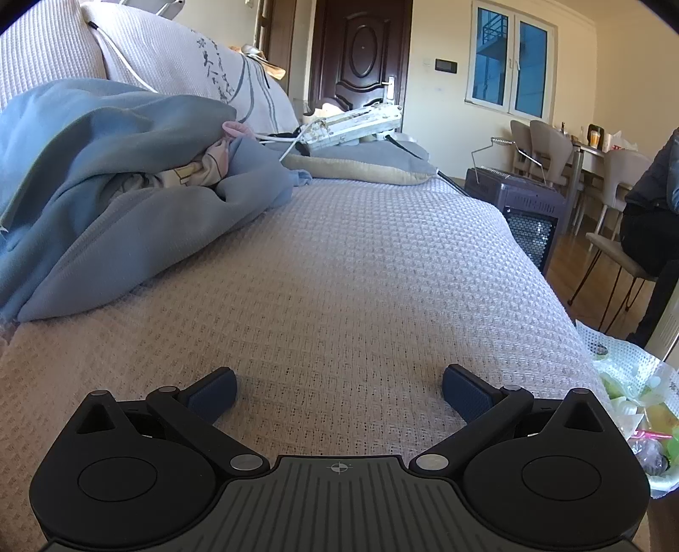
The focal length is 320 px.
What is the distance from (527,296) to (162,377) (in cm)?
24.5

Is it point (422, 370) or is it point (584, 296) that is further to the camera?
point (584, 296)

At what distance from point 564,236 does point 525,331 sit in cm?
244.7

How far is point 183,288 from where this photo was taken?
0.195 metres

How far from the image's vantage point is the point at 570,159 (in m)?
1.807

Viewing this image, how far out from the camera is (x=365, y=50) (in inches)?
102.66

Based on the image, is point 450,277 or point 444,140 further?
point 444,140

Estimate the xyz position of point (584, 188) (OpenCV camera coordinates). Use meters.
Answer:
(1.998, -0.877, 1.919)

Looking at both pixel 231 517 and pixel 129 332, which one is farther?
pixel 129 332

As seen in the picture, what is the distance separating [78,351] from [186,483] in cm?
16.3

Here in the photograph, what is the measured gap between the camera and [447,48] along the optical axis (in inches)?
96.19

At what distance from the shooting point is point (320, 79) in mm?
2821

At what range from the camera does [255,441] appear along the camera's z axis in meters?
0.119

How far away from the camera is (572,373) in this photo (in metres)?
0.152

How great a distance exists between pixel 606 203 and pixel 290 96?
8.944 feet

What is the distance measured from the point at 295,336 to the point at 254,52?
1.678 metres

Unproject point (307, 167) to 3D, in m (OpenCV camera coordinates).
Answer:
(-0.053, -0.209, 0.489)

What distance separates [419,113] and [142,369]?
350.1 cm

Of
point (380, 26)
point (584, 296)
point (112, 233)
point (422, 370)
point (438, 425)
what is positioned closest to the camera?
point (438, 425)

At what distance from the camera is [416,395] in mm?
138

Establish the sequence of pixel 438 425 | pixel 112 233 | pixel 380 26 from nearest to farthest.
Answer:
pixel 438 425, pixel 112 233, pixel 380 26

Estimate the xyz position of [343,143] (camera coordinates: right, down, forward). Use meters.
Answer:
(0.004, -0.259, 0.498)

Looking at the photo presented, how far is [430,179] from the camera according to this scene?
0.479 meters
